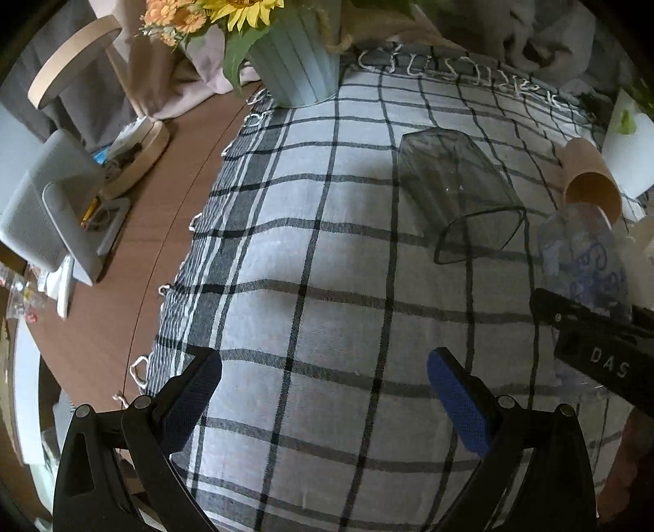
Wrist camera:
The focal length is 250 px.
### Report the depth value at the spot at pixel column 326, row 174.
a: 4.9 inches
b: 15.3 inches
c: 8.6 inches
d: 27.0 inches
c

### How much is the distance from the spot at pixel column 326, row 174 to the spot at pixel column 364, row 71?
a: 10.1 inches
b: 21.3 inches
a

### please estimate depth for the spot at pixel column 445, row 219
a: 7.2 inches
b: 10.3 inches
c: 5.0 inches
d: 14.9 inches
c

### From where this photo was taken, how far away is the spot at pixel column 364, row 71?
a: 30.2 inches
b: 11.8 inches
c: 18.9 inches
b

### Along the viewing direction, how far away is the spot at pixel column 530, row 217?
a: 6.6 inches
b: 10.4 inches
a

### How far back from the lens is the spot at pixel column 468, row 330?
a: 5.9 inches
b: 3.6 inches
a

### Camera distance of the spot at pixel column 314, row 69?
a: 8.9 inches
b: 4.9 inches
a

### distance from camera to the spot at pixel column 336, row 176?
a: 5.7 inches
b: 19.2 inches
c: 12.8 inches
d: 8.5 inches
d

